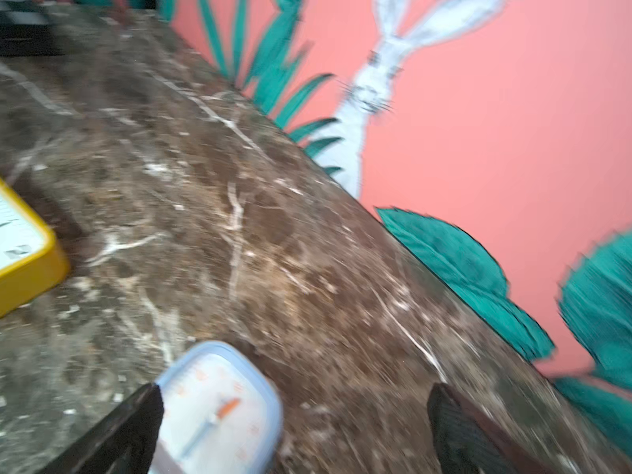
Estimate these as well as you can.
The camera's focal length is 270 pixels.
Could you tell me how far apart the small pale-blue alarm clock @ (x=217, y=410) and the point at (x=429, y=223) really are? Roughly is fine. Tell me briefly.
=> ~39cm
Could you tell me how far apart the point at (x=310, y=108) and the point at (x=224, y=143) really are? Roughly is fine. Tell me briefly.
=> ~17cm
Could you tell me how far apart the point at (x=245, y=365) and the point at (x=586, y=311) really are? Roughly is fine. Tell me briefly.
=> ~44cm
Could you tell me how far apart the point at (x=58, y=383) and the point at (x=68, y=367) really are? Roughly is fine. Tell me briefly.
=> ~1cm
